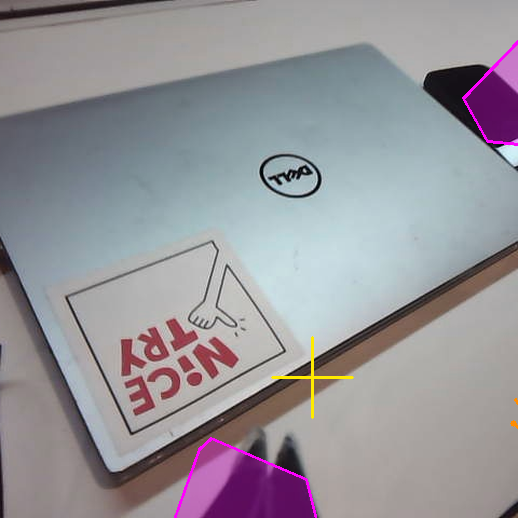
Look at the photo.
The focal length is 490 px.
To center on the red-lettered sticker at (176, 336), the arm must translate left.
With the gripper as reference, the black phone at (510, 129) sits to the right.
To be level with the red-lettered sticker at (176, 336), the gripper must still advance 4.7 in.
